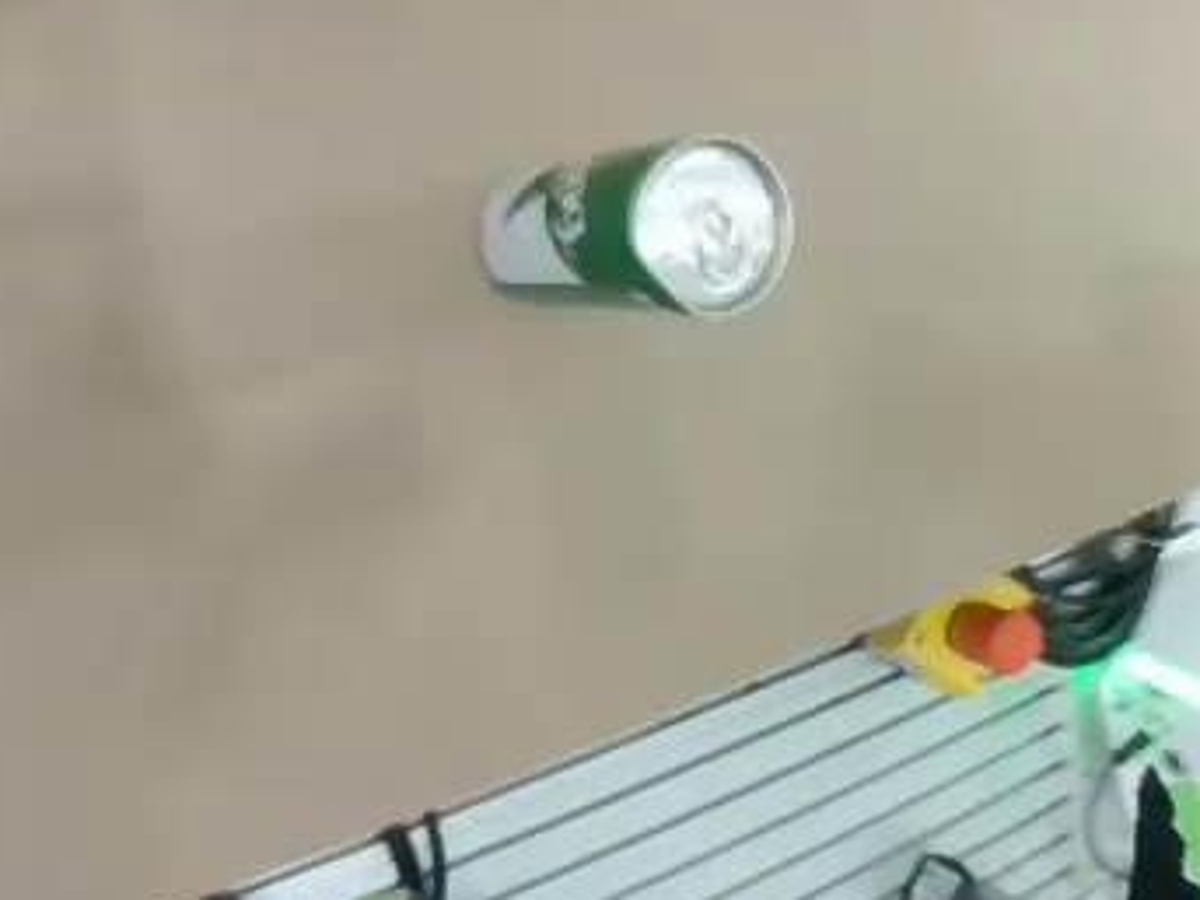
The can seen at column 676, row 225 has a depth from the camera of 14 inches.
